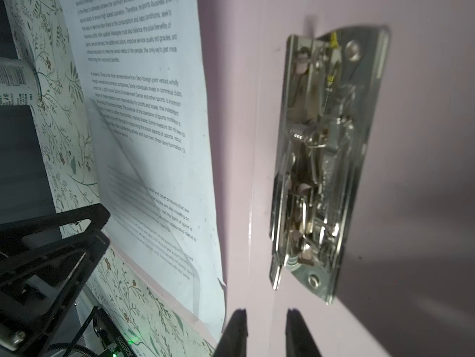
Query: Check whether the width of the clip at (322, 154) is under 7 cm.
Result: Yes
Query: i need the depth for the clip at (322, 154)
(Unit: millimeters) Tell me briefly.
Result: Along the camera's viewing axis, the clip at (322, 154) is 93 mm out.
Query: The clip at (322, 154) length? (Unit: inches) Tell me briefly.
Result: Tip to tip, the clip at (322, 154) measures about 3.9 in.
